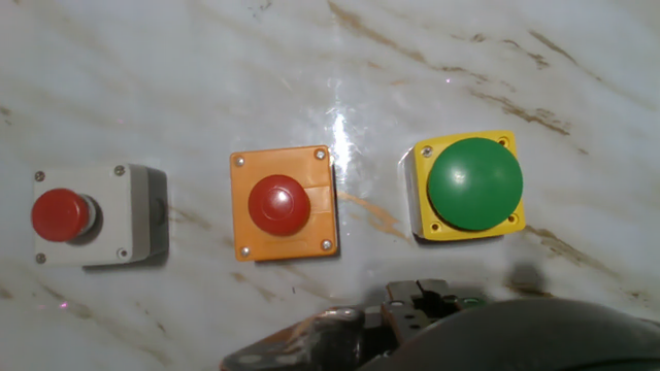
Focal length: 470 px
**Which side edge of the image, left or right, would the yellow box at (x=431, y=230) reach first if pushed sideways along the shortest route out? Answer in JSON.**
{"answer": "right"}

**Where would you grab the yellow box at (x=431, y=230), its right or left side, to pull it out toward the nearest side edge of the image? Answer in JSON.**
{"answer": "right"}

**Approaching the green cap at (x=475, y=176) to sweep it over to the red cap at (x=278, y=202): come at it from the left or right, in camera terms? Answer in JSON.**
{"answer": "right"}

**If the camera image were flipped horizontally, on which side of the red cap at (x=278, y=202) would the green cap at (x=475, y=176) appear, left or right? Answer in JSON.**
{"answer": "left"}

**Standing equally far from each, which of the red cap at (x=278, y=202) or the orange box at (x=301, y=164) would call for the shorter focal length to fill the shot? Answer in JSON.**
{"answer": "the orange box"}

